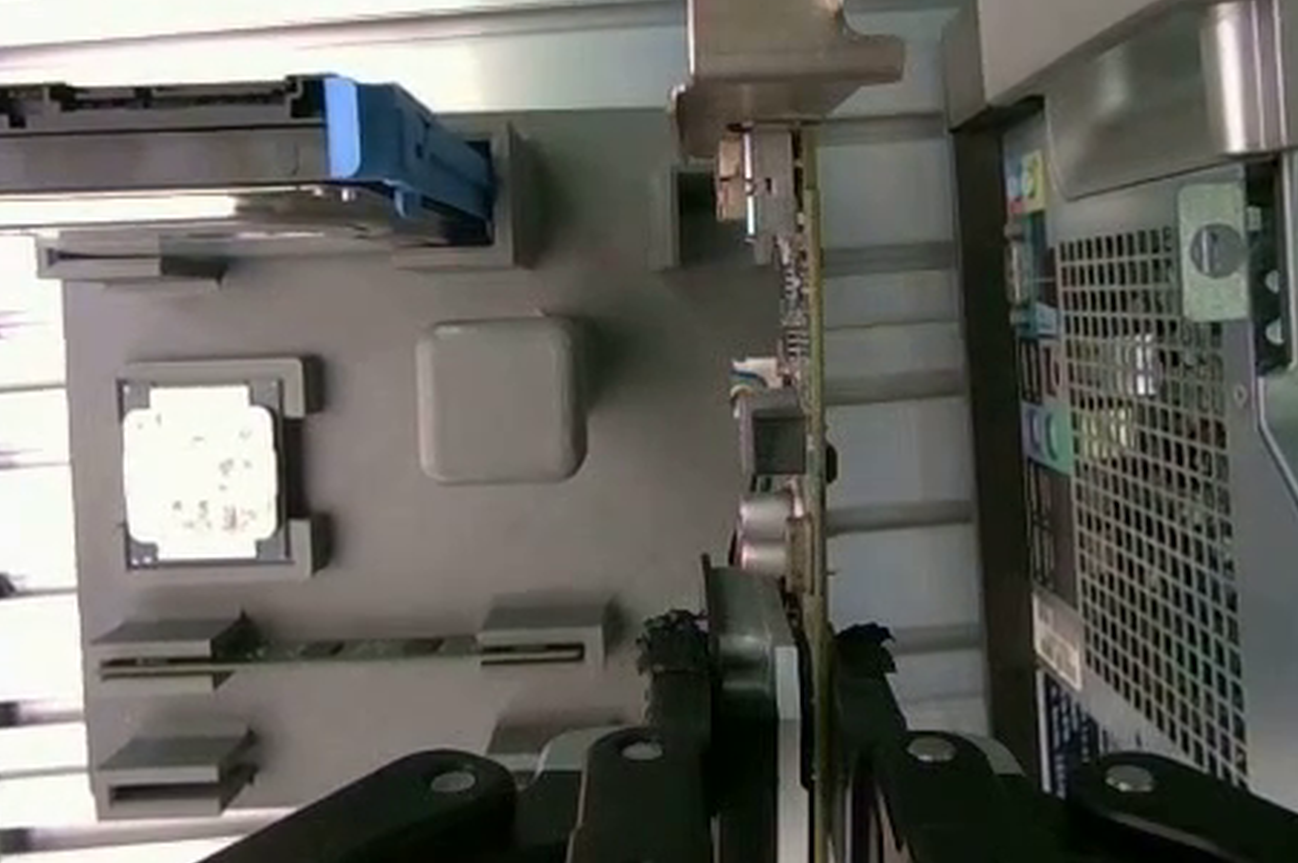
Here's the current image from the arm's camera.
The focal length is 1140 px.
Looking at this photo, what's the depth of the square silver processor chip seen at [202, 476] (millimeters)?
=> 325
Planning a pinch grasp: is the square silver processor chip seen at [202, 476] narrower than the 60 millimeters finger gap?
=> Yes
